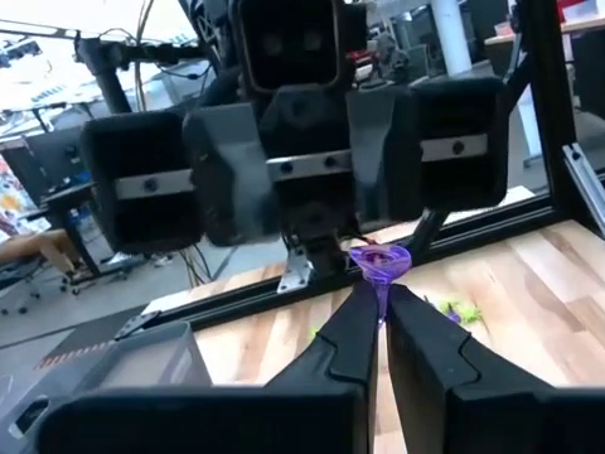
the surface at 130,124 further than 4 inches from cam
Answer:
Yes.
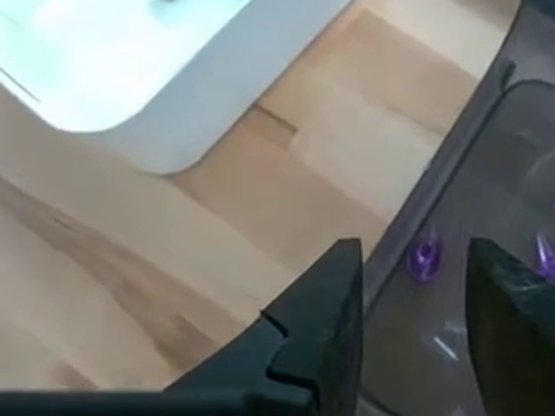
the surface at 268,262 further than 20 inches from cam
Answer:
No.
